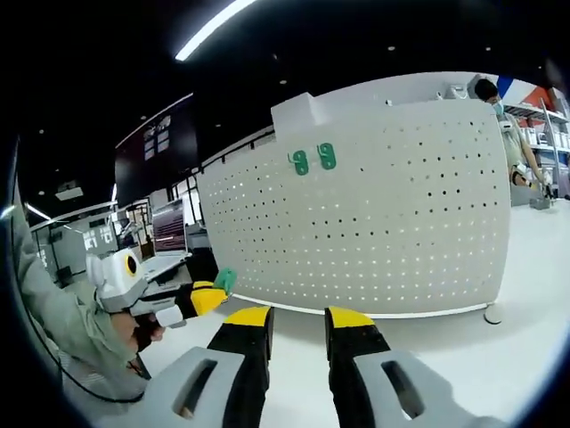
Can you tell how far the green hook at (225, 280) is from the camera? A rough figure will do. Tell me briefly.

Close to 214 mm.

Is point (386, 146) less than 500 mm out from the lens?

Yes

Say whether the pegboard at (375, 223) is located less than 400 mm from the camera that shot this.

Yes

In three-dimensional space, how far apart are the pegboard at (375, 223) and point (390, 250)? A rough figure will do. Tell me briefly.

Just about 53 mm.

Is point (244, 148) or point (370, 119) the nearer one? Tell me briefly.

Point (370, 119), it seems.

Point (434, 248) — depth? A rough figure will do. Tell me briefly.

About 241 mm from the camera.

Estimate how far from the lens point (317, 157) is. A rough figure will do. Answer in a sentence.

Its depth is about 307 mm.

